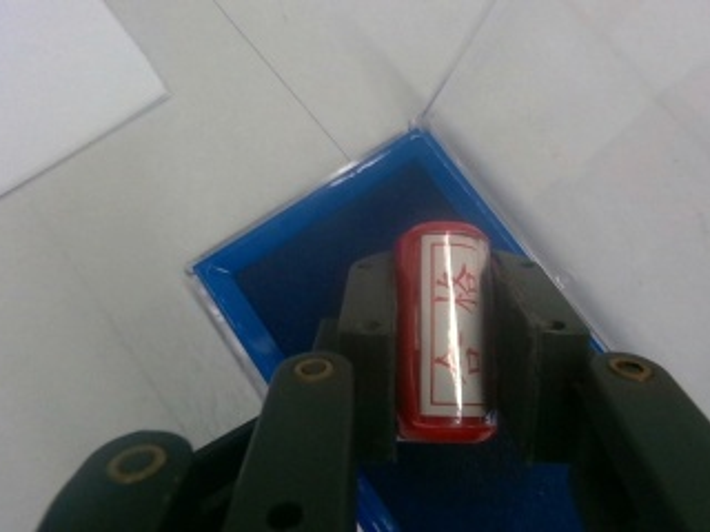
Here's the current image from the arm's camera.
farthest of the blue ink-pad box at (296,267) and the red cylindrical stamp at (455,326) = the blue ink-pad box
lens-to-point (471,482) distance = 0.127 m
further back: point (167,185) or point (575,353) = point (167,185)
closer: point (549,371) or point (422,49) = point (549,371)
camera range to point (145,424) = 0.147 m
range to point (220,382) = 0.149 m
